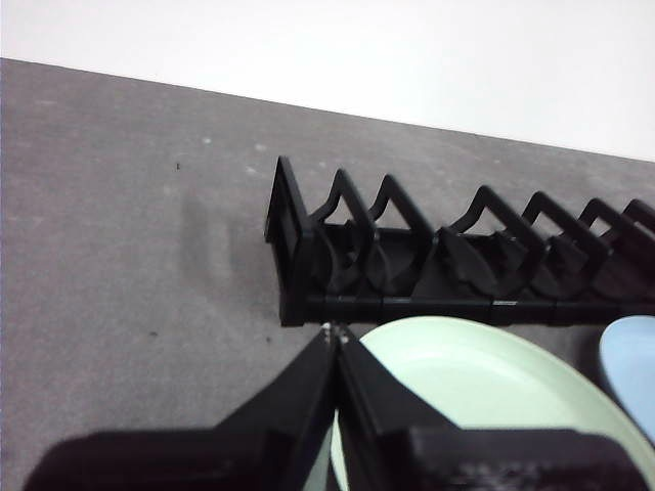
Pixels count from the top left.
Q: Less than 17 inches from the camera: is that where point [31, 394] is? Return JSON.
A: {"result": true}
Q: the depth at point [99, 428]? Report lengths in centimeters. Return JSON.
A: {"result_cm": 23.9}
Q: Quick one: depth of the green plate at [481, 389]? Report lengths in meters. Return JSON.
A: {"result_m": 0.318}
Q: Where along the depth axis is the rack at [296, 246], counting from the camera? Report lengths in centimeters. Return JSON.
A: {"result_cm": 29.9}
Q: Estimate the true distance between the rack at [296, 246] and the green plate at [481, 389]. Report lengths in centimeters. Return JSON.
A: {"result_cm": 16.0}
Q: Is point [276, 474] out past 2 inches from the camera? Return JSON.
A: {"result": true}
